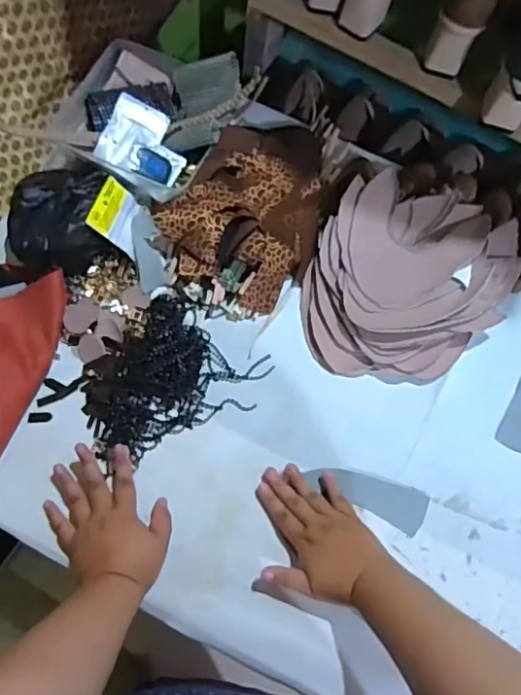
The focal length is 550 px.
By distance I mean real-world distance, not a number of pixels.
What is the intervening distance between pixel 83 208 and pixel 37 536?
0.390 metres

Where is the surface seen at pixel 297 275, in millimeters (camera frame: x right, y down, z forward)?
(45, -89, 740)

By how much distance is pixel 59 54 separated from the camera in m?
0.800

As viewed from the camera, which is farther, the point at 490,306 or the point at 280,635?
the point at 490,306

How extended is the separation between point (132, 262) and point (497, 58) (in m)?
0.495

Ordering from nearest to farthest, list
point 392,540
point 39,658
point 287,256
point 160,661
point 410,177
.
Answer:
point 39,658
point 392,540
point 287,256
point 410,177
point 160,661

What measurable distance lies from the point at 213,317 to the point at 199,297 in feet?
0.101

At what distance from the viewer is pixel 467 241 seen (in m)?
0.717

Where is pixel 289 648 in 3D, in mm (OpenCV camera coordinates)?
(30, 327, 561)

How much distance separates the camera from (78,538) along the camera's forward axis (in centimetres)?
55.4

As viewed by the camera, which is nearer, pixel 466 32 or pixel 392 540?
pixel 392 540

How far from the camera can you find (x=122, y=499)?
1.922ft

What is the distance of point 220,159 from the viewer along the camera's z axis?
71.5cm

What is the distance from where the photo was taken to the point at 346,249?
2.367 feet

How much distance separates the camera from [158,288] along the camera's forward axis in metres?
0.701

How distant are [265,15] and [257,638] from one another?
0.793 m

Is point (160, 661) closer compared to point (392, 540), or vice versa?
point (392, 540)

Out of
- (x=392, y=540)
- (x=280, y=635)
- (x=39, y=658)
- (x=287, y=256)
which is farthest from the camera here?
(x=287, y=256)

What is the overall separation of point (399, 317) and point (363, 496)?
221 mm

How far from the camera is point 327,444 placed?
2.187 ft

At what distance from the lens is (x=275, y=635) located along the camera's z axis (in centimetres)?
56.6

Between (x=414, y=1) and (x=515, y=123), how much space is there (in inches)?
16.96

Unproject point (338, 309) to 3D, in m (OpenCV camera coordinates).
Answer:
(0.095, -0.043, 0.709)
